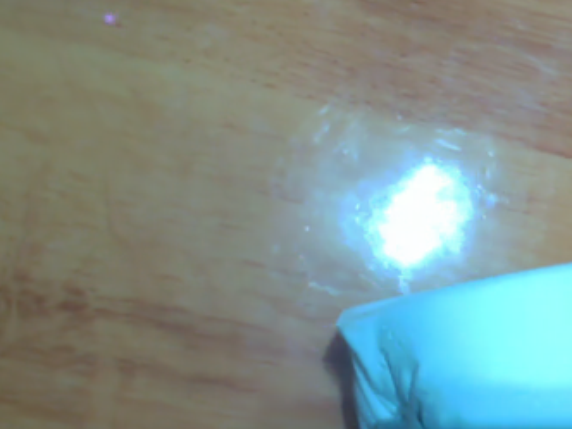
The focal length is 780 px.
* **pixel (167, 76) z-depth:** 289 mm
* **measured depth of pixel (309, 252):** 277 mm
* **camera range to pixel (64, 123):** 289 mm
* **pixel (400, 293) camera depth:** 272 mm
